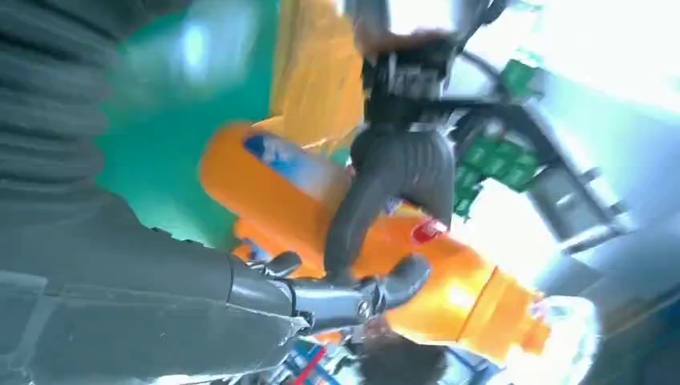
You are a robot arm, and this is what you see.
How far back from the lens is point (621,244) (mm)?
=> 3075 millimeters
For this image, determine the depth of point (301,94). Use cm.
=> 58.4 centimeters
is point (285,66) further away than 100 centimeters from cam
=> nope
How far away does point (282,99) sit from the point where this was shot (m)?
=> 0.569 meters
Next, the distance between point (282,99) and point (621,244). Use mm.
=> 3669 millimeters
